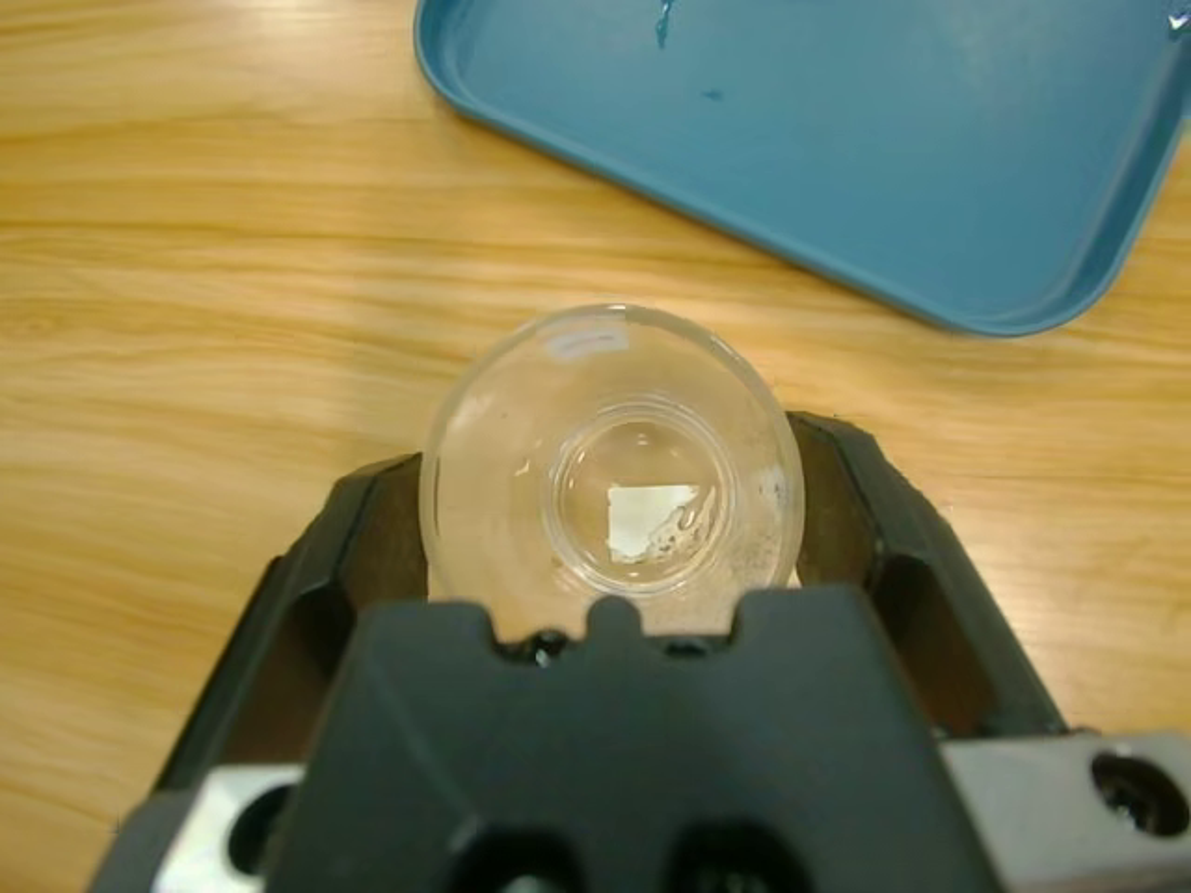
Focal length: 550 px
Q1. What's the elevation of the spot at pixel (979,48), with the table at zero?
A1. ~0 mm

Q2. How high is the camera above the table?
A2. ~184 mm

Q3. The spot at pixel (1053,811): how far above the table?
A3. ~138 mm

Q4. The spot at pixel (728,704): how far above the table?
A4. ~136 mm

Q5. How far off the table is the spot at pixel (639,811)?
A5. ~144 mm

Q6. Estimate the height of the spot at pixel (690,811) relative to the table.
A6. ~143 mm

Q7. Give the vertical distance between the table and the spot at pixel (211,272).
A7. ~0 mm

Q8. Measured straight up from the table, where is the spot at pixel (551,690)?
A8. ~138 mm

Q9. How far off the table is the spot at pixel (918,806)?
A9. ~141 mm

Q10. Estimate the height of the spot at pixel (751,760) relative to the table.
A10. ~139 mm

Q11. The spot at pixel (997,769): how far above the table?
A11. ~135 mm

